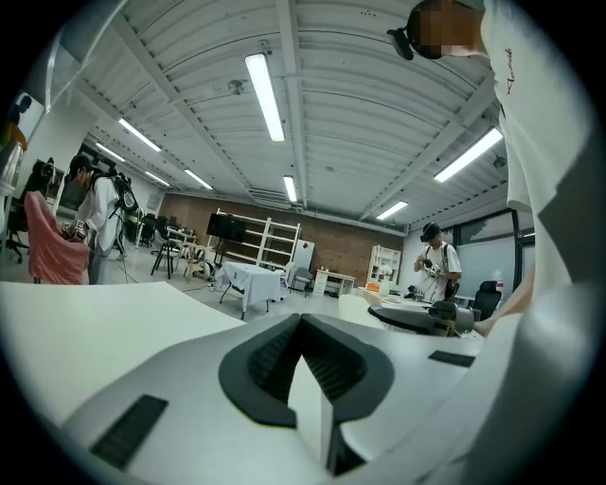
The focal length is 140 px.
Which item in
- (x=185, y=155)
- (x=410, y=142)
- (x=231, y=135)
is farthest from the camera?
(x=185, y=155)

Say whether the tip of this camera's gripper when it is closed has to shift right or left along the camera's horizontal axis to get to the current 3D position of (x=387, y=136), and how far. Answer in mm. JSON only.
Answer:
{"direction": "right", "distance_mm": 1215}

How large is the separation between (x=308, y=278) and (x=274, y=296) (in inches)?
65.27

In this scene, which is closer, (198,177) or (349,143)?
(349,143)

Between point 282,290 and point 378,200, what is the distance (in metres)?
3.305

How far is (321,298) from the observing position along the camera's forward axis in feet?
11.993

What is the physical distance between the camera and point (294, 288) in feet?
13.093

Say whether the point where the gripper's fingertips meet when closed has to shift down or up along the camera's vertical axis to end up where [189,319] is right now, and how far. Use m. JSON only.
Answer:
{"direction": "down", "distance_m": 0.152}

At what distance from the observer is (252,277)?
165.6 cm

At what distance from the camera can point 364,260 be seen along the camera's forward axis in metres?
4.289

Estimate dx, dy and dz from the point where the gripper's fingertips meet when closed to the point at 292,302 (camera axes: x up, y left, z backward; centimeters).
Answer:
(-127.0, 19.5, -273.9)

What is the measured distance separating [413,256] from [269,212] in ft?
15.760

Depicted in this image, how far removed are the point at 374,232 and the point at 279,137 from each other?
397.4cm

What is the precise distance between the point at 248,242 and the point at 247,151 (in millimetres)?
2662

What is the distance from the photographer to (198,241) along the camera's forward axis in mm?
4412

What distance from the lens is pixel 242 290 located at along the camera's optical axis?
1.657 metres

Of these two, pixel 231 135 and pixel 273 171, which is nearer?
pixel 231 135

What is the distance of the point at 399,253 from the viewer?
164.35 inches

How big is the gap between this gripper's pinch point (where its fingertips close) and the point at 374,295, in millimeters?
1355

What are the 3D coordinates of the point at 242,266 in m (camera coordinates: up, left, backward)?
(-0.389, 0.837, -1.957)

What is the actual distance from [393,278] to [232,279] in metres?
4.708

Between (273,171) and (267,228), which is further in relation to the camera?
(267,228)

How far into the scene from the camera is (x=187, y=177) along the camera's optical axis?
3863 millimetres

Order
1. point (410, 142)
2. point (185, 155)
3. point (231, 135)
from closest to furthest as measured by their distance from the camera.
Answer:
point (410, 142)
point (231, 135)
point (185, 155)

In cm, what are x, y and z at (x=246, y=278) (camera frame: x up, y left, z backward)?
(-47.1, 66.7, -166.0)

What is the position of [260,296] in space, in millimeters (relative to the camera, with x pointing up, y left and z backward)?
(-759, 540, -1811)

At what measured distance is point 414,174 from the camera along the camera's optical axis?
6.155 ft
